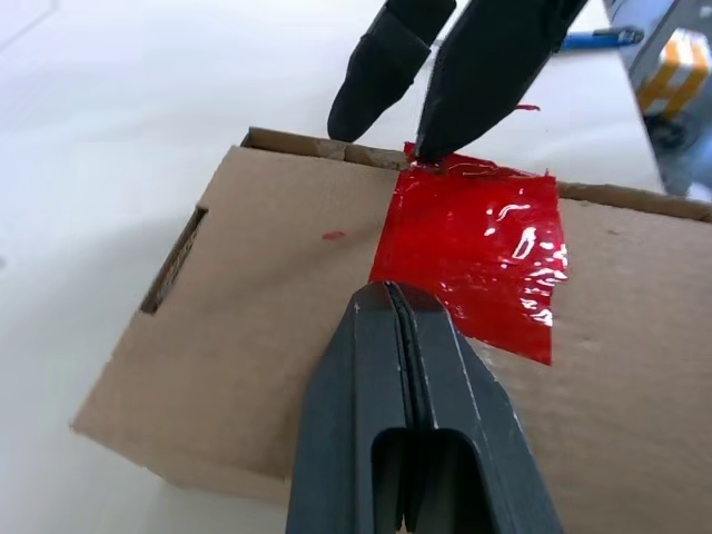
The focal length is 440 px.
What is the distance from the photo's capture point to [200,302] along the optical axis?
0.10 metres

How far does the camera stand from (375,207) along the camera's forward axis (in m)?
0.12

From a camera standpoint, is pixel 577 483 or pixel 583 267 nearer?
pixel 577 483

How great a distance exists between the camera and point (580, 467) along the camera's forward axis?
8.2cm

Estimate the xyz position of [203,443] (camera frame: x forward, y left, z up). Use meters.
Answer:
(0.083, 0.029, -0.034)

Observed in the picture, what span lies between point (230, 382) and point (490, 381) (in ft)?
0.17

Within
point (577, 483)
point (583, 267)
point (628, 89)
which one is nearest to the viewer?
point (577, 483)

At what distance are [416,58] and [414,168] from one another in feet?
0.24

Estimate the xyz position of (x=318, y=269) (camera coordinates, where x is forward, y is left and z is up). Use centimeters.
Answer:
(11.0, 0.9, 0.0)

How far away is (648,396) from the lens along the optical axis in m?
0.09

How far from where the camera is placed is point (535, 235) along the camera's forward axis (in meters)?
0.12

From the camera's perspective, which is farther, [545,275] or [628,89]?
[628,89]

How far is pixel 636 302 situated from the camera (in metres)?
0.10

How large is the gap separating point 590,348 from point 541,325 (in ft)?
0.04

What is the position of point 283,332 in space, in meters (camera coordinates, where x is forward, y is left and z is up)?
(0.098, 0.016, -0.014)

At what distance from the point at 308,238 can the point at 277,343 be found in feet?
0.10

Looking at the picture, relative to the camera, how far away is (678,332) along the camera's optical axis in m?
0.10

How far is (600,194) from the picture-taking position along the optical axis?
0.405 feet

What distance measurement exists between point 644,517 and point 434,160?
0.331 ft

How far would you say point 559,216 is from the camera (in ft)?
0.39

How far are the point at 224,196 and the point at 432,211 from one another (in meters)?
0.06

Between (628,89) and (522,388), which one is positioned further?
(628,89)

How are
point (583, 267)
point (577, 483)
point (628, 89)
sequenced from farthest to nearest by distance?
point (628, 89) → point (583, 267) → point (577, 483)
